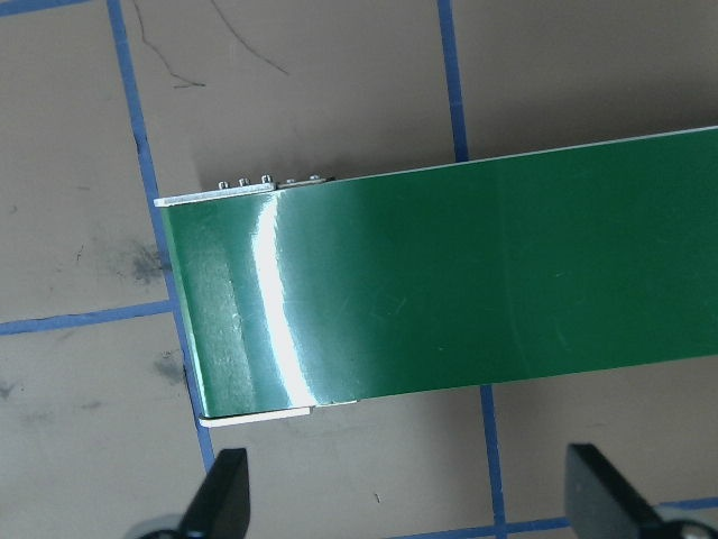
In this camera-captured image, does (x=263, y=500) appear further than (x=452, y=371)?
Yes

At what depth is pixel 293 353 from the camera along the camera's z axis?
0.354 meters

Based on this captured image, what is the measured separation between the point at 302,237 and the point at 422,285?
86 mm

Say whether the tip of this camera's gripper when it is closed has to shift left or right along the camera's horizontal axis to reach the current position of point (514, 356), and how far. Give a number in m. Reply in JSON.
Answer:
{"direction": "right", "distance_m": 0.091}

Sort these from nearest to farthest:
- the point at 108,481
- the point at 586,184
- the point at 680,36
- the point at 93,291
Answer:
1. the point at 586,184
2. the point at 680,36
3. the point at 93,291
4. the point at 108,481

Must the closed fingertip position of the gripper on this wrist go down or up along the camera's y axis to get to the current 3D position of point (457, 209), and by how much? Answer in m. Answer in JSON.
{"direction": "up", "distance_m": 0.097}

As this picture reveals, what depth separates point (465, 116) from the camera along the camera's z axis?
1.290 feet

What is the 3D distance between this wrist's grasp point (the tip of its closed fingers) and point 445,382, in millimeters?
202

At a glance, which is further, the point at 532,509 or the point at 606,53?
the point at 532,509

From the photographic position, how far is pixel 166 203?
338mm

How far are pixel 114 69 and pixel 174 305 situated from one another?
0.614 feet

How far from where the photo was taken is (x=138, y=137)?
0.400 metres

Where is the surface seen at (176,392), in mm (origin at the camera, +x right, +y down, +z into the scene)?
(-157, 104, 436)

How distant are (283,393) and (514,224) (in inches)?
7.62

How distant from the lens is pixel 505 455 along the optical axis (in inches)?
17.36

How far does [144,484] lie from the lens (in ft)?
1.483

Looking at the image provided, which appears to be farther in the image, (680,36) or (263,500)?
(263,500)

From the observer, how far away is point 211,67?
39.0 cm

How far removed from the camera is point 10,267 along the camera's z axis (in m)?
0.420

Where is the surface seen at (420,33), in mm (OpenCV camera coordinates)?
(42, -174, 383)

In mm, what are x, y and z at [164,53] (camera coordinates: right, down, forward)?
(-150, -162, 389)

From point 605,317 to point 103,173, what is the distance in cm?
38.5

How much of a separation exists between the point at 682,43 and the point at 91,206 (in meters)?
0.466

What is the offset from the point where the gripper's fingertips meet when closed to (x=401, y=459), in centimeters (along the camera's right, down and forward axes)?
(2.0, 10.5, 28.3)

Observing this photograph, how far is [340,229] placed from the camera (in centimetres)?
34.1

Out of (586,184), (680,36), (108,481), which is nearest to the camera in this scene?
(586,184)

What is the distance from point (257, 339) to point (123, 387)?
0.163 metres
